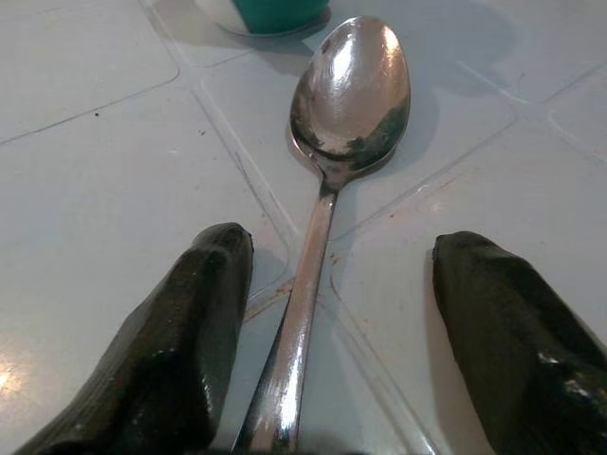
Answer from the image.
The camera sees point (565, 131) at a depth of 0.135 m.
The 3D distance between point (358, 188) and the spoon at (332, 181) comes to 0.009 m.
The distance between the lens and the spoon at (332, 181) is 0.117 m.
